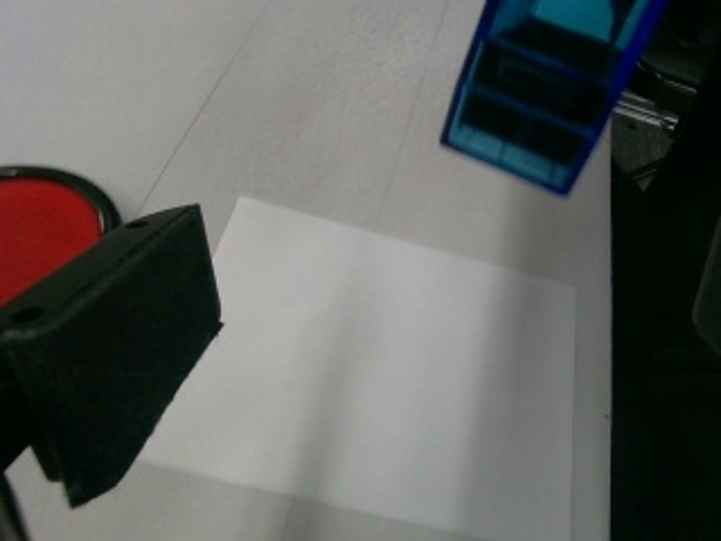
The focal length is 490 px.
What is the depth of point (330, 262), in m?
0.196
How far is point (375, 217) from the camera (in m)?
0.210
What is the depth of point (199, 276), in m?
0.080
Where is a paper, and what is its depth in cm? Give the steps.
Pixel: (375, 397)
Opposite edges: (352, 508), (418, 245)
Apparent size = √((418 - 352)² + (508 - 245)²) = 271 px
Real size ≈ 10.2 cm
Depth = focal length · real size / apparent size = 490 · 10.2 / 271 = 18.4 cm
